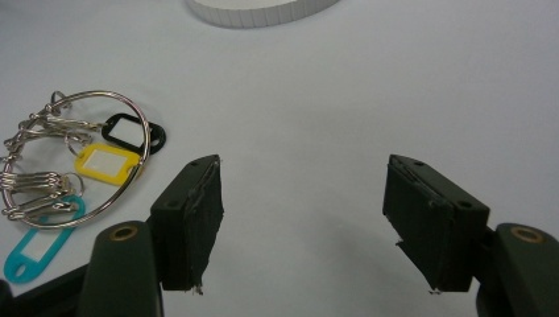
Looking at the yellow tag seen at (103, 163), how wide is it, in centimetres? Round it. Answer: Approx. 2 centimetres.
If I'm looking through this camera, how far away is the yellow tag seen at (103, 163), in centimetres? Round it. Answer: Approx. 18 centimetres.
